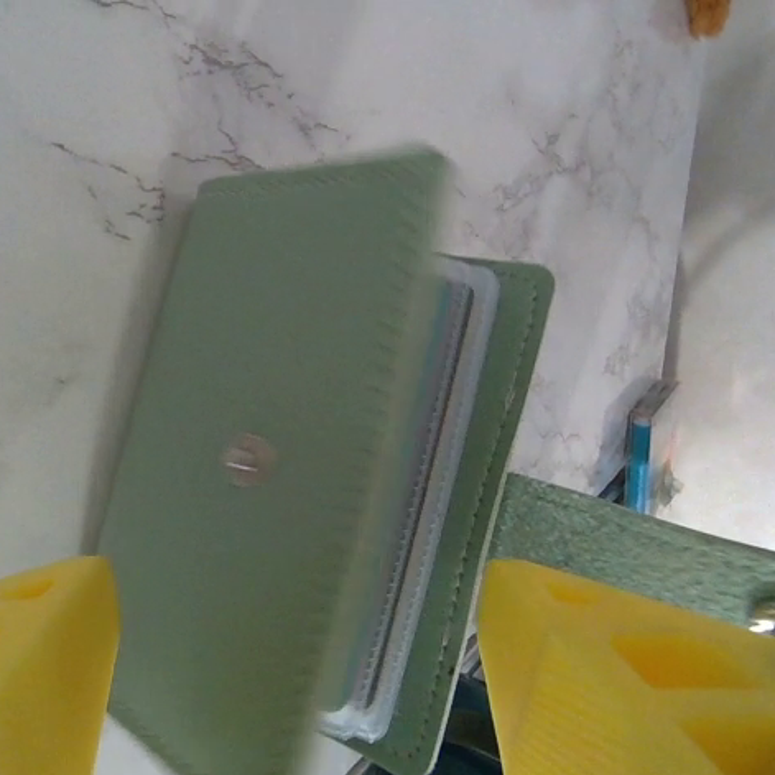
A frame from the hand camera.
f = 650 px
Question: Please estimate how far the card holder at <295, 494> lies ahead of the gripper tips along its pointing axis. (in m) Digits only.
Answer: 0.020

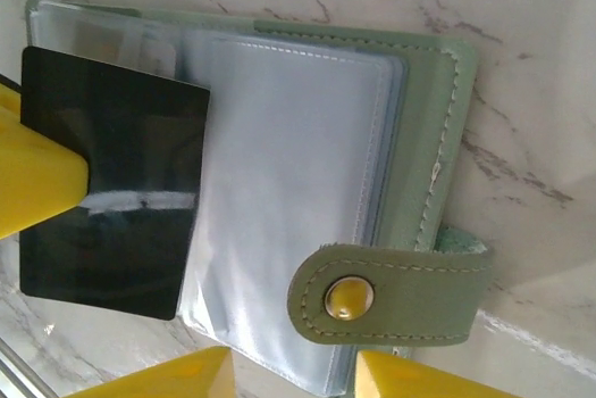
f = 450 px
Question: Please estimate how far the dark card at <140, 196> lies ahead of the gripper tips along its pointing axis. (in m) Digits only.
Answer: 0.055

